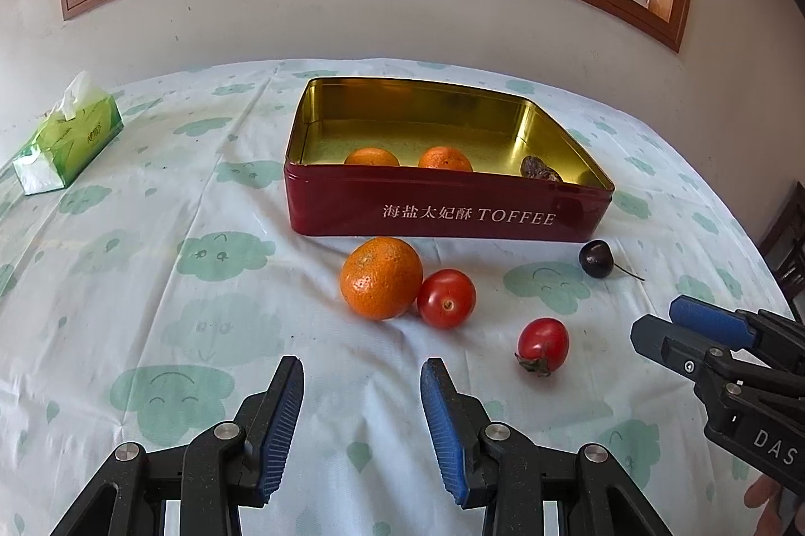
Project the centers of the green tissue pack seen at <84, 121> and the orange seen at <381, 278> onto the image's horizontal axis. Which end of the resulting interval, right or left, comes from the green tissue pack seen at <84, 121>? Format: JSON
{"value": "left"}
Which edge should a side-to-side scan start from, right or left, if the green tissue pack seen at <84, 121> is meant to come after the orange seen at <381, 278>? Format: JSON
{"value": "right"}
First claim: the orange seen at <381, 278> is nearer the camera than the green tissue pack seen at <84, 121>. Second claim: the green tissue pack seen at <84, 121> is nearer the camera than the orange seen at <381, 278>. Which is false, the first claim or the second claim? Format: JSON
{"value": "the second claim"}
